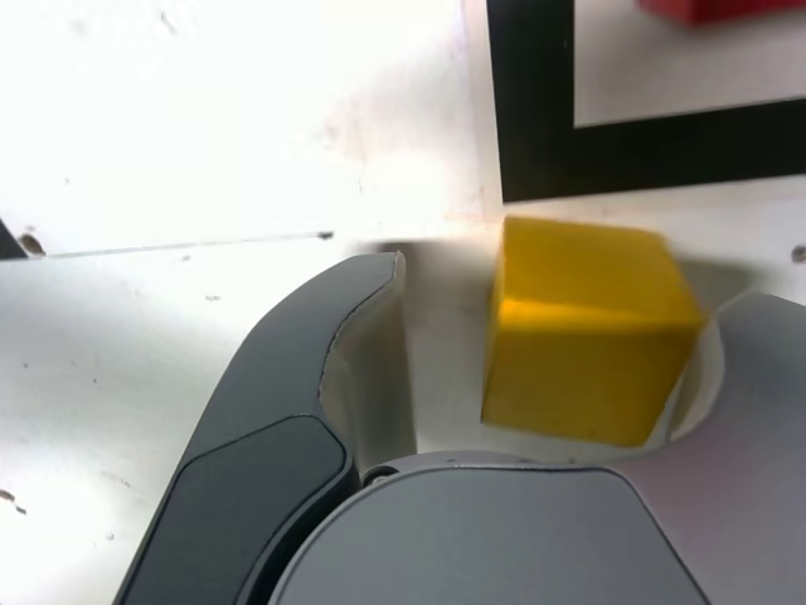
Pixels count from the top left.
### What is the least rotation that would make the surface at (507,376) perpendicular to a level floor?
88°

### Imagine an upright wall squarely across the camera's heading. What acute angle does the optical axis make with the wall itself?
37°

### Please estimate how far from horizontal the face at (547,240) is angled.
89°

